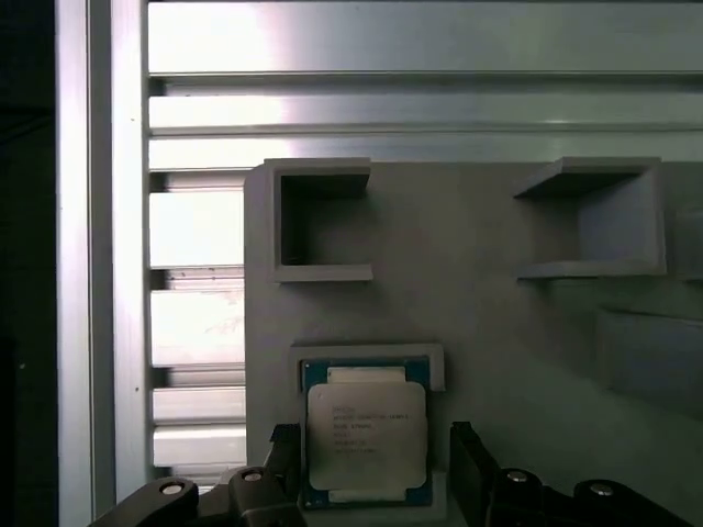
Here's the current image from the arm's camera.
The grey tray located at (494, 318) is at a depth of 17.5 centimetres.
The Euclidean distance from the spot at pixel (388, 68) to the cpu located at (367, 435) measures 14.7 centimetres.
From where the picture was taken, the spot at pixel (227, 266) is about 17.9 centimetres away.
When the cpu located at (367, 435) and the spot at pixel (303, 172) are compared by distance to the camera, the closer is the spot at pixel (303, 172).
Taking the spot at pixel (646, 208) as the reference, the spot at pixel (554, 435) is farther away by 3.5 centimetres.
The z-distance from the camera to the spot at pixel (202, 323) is 17.8 centimetres.
